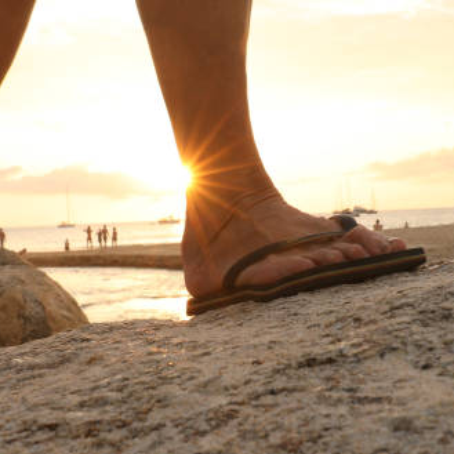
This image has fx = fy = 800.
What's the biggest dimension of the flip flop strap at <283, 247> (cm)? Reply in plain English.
The length of the flip flop strap at <283, 247> is about 15.6 centimeters.
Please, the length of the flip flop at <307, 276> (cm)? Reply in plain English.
The physical length of the flip flop at <307, 276> comes to roughly 25.8 centimeters.
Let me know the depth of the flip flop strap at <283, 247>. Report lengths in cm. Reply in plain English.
The flip flop strap at <283, 247> appears at a camera distance of 87.7 centimeters.
